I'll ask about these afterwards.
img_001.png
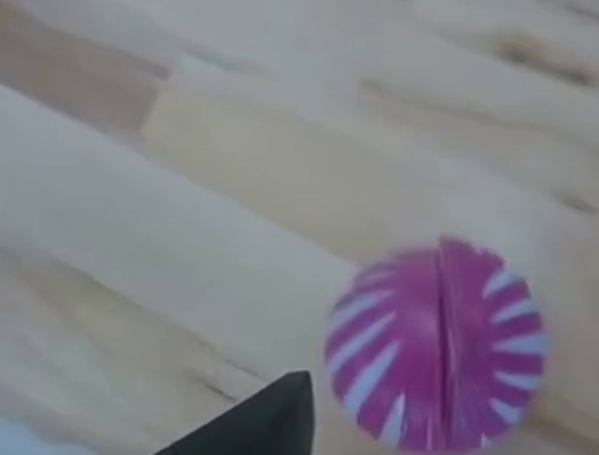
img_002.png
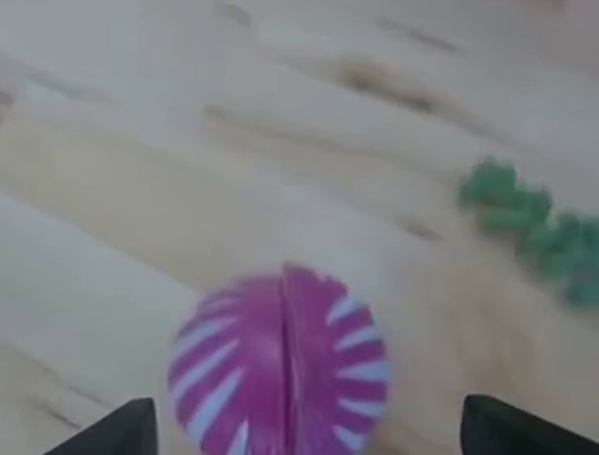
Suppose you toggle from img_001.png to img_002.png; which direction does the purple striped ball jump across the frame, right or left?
left

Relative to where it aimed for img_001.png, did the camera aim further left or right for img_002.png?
right

